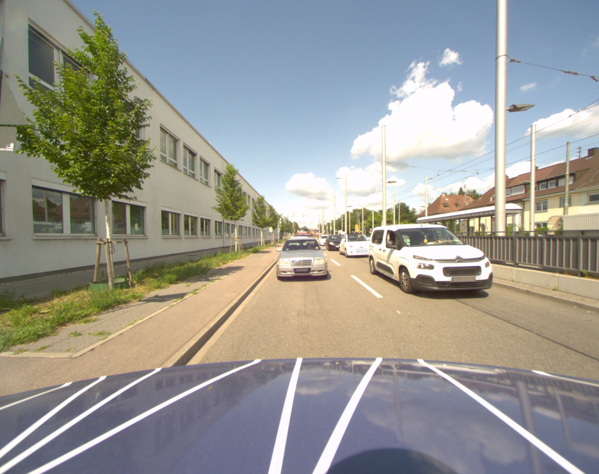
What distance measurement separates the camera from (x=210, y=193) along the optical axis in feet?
72.0

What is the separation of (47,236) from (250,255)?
10.5 m

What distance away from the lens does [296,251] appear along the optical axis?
9.85 m

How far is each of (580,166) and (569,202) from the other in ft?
18.9

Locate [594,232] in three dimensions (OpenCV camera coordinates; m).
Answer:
(5.73, -0.09, 4.54)

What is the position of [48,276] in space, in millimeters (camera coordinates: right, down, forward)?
(-8348, 1327, 7851)

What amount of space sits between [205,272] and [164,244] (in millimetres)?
7009

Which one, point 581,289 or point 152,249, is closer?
point 581,289

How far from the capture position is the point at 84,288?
22.1 feet

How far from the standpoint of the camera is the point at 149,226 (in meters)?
13.1

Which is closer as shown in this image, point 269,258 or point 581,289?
point 581,289

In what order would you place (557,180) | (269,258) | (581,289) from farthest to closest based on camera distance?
(557,180), (269,258), (581,289)

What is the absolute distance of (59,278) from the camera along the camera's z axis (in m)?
8.18

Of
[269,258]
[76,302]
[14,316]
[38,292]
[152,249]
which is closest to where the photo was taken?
[14,316]

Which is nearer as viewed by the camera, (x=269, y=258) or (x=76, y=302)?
(x=76, y=302)

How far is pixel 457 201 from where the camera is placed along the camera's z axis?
186 ft

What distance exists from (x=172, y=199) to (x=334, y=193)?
29.7m

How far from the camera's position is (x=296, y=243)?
9.27m

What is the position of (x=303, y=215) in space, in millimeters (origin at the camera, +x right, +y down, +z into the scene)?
(901, -4653, 51354)

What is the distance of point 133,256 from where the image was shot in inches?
466

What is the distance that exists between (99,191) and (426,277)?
7406 millimetres

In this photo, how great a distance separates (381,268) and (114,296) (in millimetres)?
7136

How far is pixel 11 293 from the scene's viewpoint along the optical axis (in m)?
6.22
